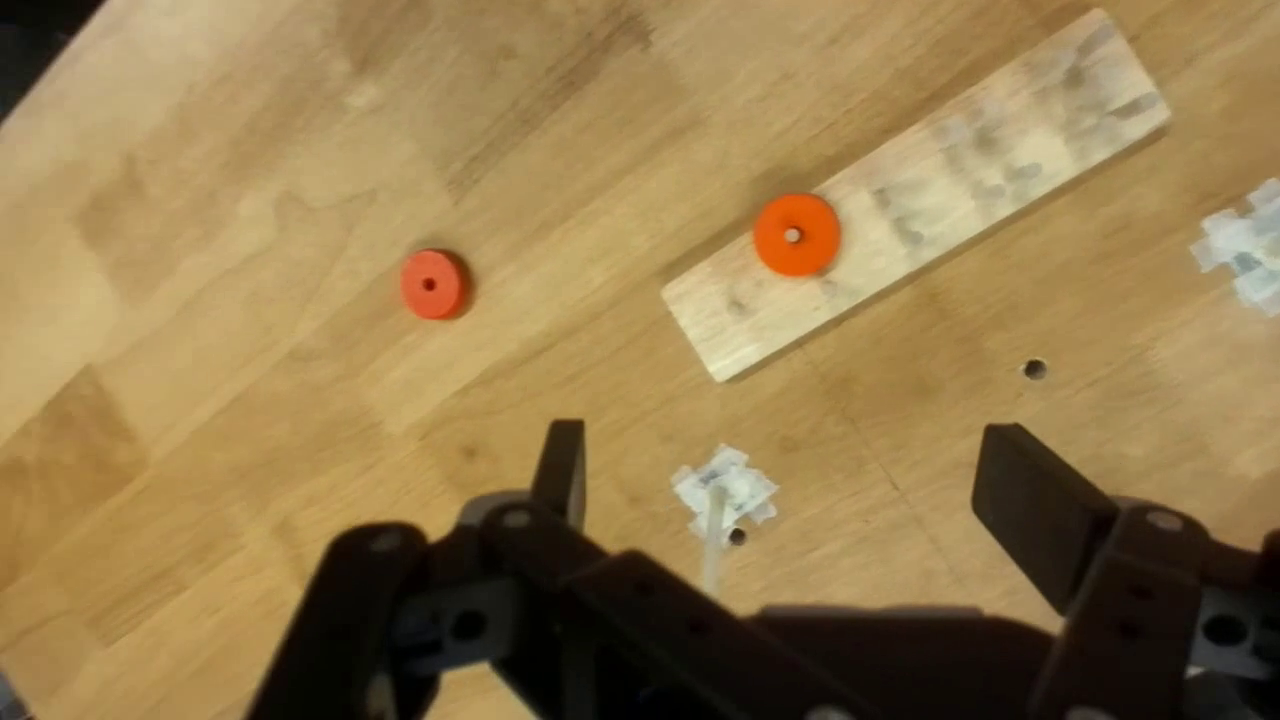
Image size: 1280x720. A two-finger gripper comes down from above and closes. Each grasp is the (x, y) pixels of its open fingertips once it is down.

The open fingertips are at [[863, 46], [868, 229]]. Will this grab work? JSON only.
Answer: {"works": false, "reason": "misses"}

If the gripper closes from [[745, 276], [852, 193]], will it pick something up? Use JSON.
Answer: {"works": true}

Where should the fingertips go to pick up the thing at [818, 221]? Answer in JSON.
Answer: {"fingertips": [[753, 285], [845, 186]]}

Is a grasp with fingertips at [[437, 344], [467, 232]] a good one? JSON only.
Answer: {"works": true}

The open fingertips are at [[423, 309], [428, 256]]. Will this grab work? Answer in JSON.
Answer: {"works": false, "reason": "too_narrow"}

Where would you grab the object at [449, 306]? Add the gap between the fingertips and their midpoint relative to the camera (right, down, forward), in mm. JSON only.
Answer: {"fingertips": [[434, 231], [446, 338]], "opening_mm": 57, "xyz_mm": [-108, -42, 392]}

